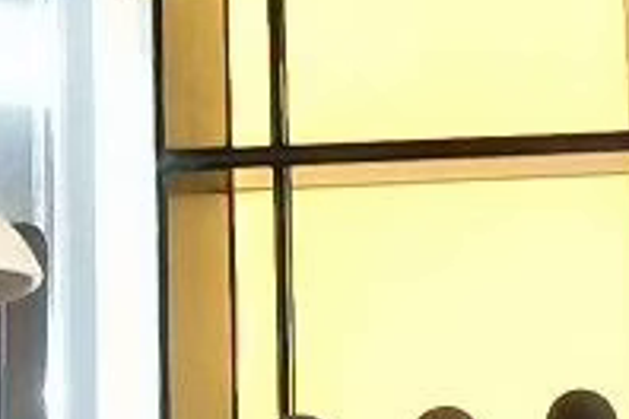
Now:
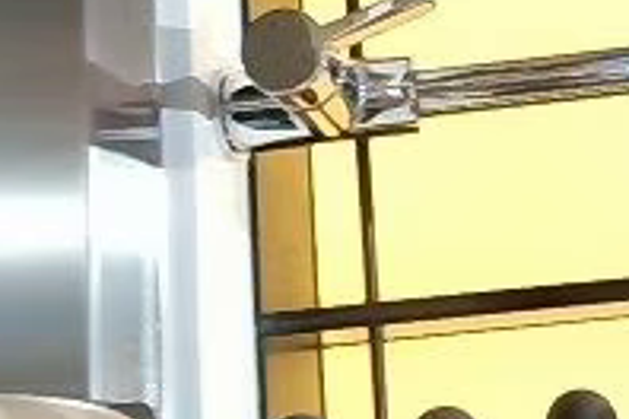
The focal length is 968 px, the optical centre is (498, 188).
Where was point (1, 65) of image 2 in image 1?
out of view
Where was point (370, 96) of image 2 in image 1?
out of view
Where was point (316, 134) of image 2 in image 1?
out of view
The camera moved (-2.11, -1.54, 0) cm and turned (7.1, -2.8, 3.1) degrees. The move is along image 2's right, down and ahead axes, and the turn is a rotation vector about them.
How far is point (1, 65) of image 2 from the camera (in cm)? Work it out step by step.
Same point in image 1: out of view, so can't triangulate
Depth by eye ≈ 42.1 cm
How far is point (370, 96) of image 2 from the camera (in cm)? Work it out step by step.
Same point in image 1: out of view, so can't triangulate
Depth by eye ≈ 45.5 cm
